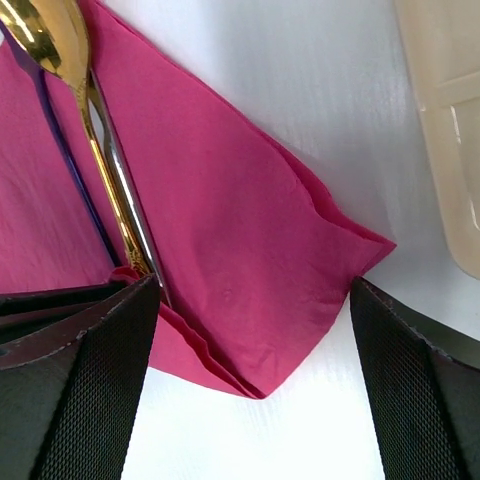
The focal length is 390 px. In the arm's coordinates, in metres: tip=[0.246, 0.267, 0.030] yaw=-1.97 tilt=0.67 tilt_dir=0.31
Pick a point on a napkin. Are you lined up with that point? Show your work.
Napkin: pixel (261, 252)
Going straight down, the gripper lands at: (272, 269)
Gap right in the image ≈ -0.005 m
Gap up in the image ≈ 0.007 m
Image right, in the arm's axes = (cos(yaw), sin(yaw)) = (cos(-1.97), sin(-1.97)) = (-0.389, -0.921)
Image up, in the arm's axes = (-sin(yaw), cos(yaw)) = (0.921, -0.389)
Move = gap right × image right + gap up × image up = -0.005 × (-0.389, -0.921) + 0.007 × (0.921, -0.389) = (0.008, 0.002) m
Target = tip + move = (0.246, 0.267) + (0.008, 0.002) = (0.254, 0.269) m
Distance to move = √(0.008² + 0.002²) = 0.008 m
Lined up (within 0.02 m)? 0.008 < 0.02, so yes
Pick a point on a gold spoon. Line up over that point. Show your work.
Gold spoon: pixel (47, 27)
Going straight down, the gripper lands at: (272, 269)
Gap right in the image ≈ -0.090 m
Gap up in the image ≈ 0.091 m
Image right, in the arm's axes = (cos(yaw), sin(yaw)) = (cos(-1.97), sin(-1.97)) = (-0.389, -0.921)
Image up, in the arm's axes = (-sin(yaw), cos(yaw)) = (0.921, -0.389)
Move = gap right × image right + gap up × image up = -0.090 × (-0.389, -0.921) + 0.091 × (0.921, -0.389) = (0.119, 0.047) m
Target = tip + move = (0.246, 0.267) + (0.119, 0.047) = (0.365, 0.314) m
Distance to move = √(0.119² + 0.047²) = 0.128 m
Lined up before moving (within 0.02 m)? 0.128 ≥ 0.02, so no
